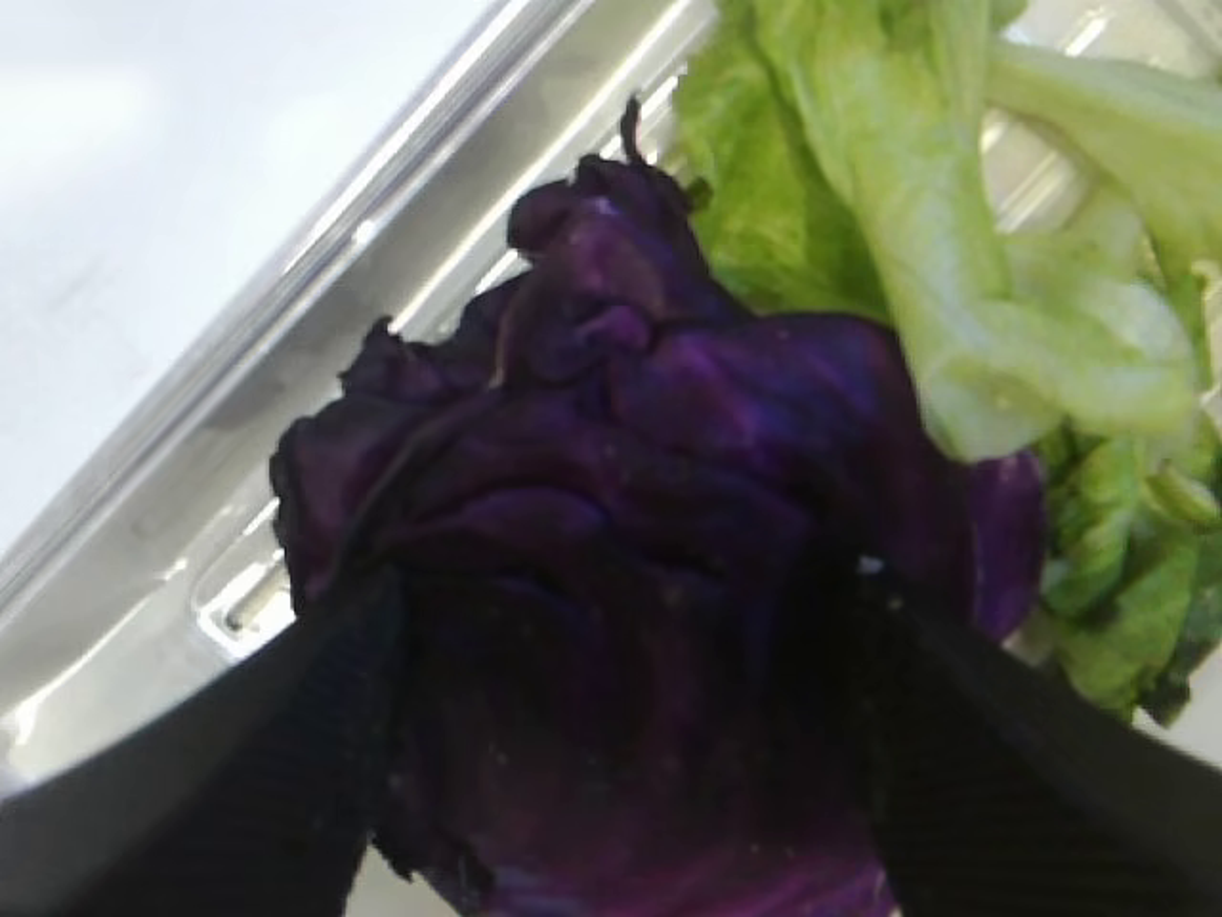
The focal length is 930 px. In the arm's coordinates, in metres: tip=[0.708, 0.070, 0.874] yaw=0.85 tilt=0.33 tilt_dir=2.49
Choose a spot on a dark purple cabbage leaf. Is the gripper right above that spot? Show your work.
Dark purple cabbage leaf: at (631, 478)
Going straight down, the gripper lands at: (620, 630)
Gap right in the picture ≈ 0.001 m
Gap up in the picture ≈ 0.021 m
Picture right, in the arm's axes = (cos(yaw), sin(yaw)) = (cos(0.85), sin(0.85)) = (0.660, 0.751)
Picture up, in the arm's axes = (-sin(yaw), cos(yaw)) = (-0.751, 0.660)
Move = gap right × picture right + gap up × picture up = 0.001 × (0.660, 0.751) + 0.021 × (-0.751, 0.660) = (-0.015, 0.015) m
Goal = tip + move = (0.708, 0.070) + (-0.015, 0.015) = (0.693, 0.085) m
Distance to move = √((-0.015)² + 0.015²) = 0.021 m
Lined up (within 0.02 m)? 0.021 ≥ 0.02, so no
